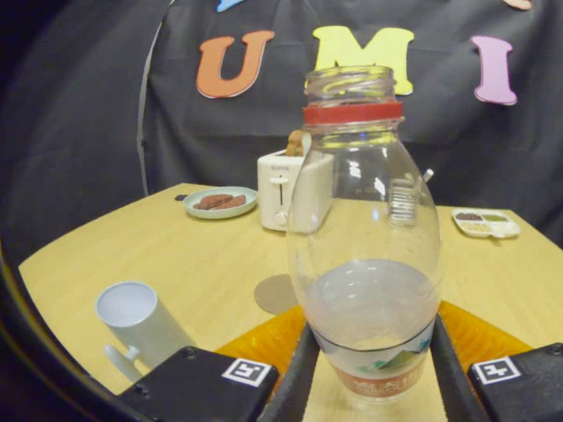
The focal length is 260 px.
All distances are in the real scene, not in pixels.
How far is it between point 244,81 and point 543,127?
107.2 centimetres

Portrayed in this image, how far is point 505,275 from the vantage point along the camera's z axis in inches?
11.23

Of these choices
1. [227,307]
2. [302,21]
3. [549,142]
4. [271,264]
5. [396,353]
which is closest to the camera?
[396,353]

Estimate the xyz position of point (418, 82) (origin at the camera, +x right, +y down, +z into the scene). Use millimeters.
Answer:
(385, -458, 634)

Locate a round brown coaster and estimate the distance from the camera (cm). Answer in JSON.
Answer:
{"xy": [273, 294], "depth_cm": 35.2}

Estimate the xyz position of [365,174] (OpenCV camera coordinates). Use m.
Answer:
(0.026, -0.013, 0.078)

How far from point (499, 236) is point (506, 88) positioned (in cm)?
60.0

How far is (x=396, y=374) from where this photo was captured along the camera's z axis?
9.7 cm

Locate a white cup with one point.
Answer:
[132,317]

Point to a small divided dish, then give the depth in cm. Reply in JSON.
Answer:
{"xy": [486, 223], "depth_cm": 42.7}

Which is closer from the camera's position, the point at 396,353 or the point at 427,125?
the point at 396,353

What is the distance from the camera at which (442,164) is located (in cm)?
67.8

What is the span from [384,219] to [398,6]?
1003 millimetres

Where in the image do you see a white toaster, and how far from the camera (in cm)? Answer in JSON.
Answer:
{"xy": [281, 190], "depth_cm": 48.7}

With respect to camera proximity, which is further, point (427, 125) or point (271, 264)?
point (427, 125)

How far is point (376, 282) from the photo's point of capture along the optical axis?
8.1cm

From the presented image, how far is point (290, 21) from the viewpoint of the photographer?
0.736 meters

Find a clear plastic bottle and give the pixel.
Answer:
[365,238]

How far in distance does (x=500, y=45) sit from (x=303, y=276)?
3.296 ft

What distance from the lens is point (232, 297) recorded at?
355 millimetres

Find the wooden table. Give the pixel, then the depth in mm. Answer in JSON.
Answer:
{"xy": [188, 253], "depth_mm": 470}

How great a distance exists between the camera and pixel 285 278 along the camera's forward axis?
38.1 cm

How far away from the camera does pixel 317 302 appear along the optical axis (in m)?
0.094
